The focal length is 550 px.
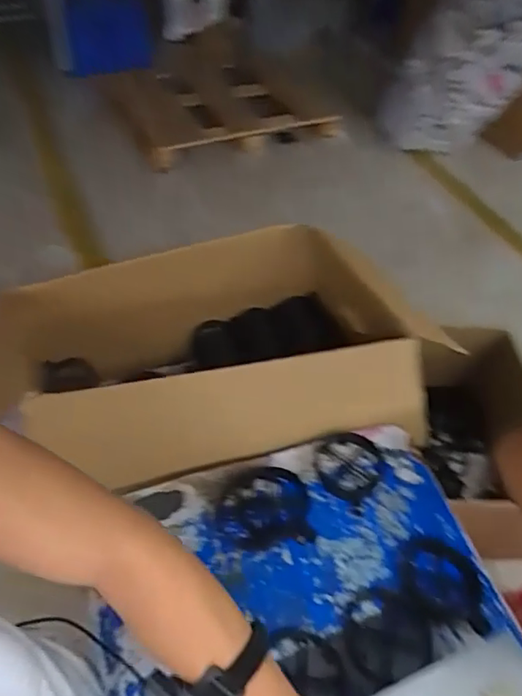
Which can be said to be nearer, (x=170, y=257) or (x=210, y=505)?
(x=210, y=505)

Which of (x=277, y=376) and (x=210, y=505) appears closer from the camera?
(x=210, y=505)

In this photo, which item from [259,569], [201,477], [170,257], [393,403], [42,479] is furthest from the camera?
[170,257]

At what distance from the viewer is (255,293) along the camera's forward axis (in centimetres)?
121.7

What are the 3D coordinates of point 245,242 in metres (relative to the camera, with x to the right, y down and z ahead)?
(-0.032, -0.217, 1.123)

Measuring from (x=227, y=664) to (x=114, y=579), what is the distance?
11.5 cm

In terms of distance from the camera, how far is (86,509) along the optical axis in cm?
37.2

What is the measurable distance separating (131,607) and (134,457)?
1.507ft

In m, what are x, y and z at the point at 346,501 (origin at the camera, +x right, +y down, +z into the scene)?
(0.122, 0.219, 0.779)

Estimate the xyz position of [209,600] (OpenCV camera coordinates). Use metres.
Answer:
(-0.039, 0.191, 0.414)

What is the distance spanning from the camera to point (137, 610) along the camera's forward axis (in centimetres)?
39.5

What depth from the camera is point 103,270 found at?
3.831 feet

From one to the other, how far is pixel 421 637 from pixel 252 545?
23.3 centimetres

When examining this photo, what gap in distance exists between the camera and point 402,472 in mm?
812

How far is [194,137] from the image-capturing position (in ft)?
8.82

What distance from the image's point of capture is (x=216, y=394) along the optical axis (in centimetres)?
85.8

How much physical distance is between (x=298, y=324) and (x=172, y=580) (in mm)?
887

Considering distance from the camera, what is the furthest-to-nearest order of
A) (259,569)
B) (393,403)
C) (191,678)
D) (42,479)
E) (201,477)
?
(393,403)
(201,477)
(259,569)
(191,678)
(42,479)

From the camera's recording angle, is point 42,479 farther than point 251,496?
No

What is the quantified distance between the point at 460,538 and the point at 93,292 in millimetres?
863

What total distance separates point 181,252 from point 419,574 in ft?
2.54

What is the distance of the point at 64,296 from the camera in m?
1.17

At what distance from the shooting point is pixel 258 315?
126.2 cm
